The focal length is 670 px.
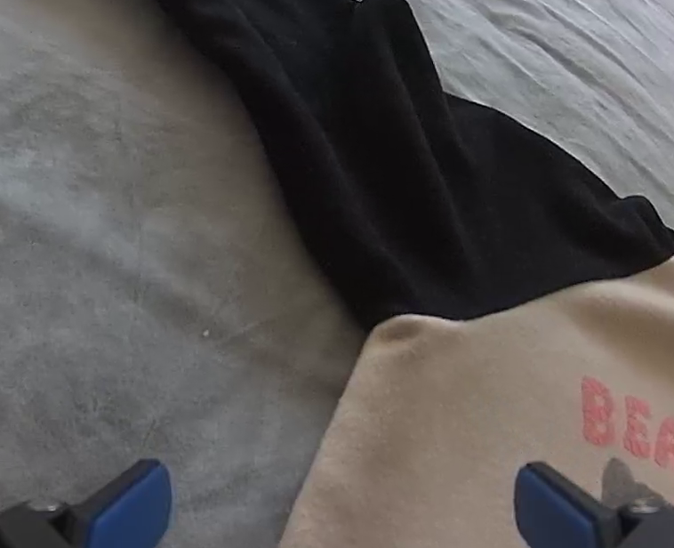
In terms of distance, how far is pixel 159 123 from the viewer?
21.7cm

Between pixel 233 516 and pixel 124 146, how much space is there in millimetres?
120

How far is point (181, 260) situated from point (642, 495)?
0.189 m

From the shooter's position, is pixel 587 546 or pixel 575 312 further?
pixel 575 312

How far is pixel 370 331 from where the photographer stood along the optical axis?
206 mm

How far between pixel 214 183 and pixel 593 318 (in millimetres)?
160

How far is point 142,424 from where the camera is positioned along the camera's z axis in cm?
16.2

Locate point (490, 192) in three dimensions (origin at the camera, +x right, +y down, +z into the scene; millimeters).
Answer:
(64, -34, 272)

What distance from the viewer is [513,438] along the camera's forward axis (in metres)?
0.208

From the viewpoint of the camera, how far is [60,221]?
181 millimetres

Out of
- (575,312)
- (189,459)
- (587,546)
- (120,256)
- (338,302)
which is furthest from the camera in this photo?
(575,312)

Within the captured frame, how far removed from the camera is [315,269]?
0.705ft

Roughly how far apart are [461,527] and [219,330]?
9.1 centimetres

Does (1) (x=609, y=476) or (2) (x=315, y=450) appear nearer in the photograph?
(2) (x=315, y=450)

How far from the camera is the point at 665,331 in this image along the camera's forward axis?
280 mm

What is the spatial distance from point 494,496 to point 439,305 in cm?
6.3

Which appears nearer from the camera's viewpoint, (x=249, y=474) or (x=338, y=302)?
(x=249, y=474)

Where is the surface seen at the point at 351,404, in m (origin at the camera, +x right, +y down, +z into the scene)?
(0.004, 0.036, 0.184)

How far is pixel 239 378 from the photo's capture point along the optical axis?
0.183 metres

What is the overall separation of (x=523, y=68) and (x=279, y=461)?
0.287m

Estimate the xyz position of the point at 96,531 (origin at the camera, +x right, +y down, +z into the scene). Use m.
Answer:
(-0.040, 0.042, 0.100)

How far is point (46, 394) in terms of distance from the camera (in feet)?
0.502

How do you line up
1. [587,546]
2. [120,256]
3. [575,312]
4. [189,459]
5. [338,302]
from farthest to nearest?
1. [575,312]
2. [338,302]
3. [120,256]
4. [189,459]
5. [587,546]
